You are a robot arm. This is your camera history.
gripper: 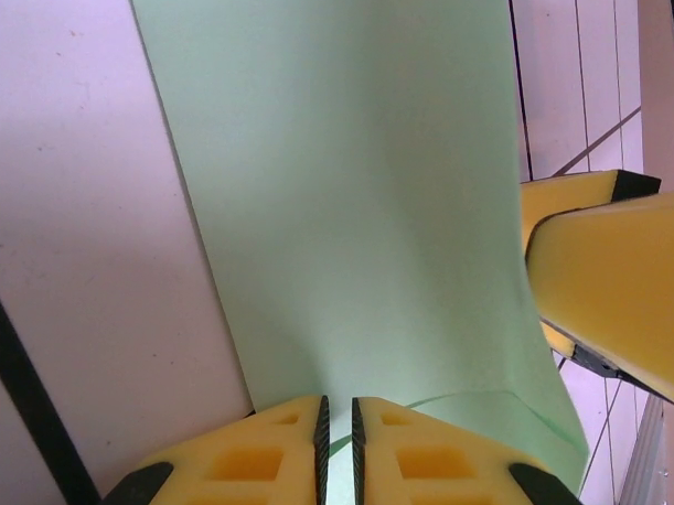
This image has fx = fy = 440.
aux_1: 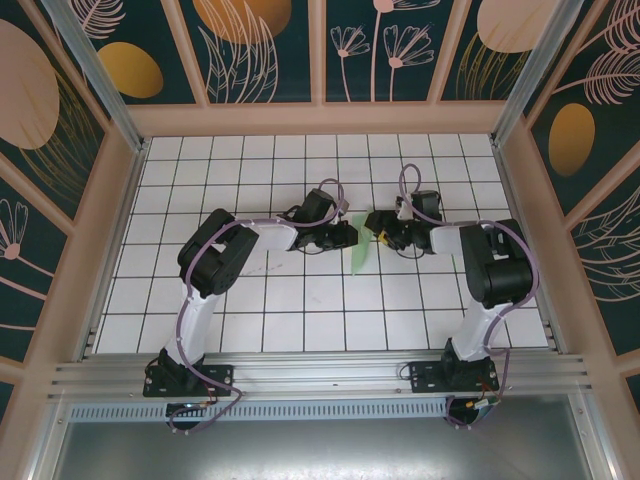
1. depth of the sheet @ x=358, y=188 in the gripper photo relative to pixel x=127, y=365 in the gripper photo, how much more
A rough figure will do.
Something like 0.04 meters.
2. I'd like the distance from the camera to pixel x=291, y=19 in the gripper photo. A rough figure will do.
It's 0.09 meters away.
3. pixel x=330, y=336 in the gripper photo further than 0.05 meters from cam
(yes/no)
Yes
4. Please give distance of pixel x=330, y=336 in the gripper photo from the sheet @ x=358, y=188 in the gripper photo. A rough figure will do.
approx 0.04 meters
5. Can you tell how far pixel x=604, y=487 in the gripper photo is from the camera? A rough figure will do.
Roughly 0.32 meters from the viewpoint.
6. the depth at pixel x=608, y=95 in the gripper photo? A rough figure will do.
0.31 meters.
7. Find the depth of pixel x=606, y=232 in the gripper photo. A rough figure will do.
Looks like 0.06 meters.
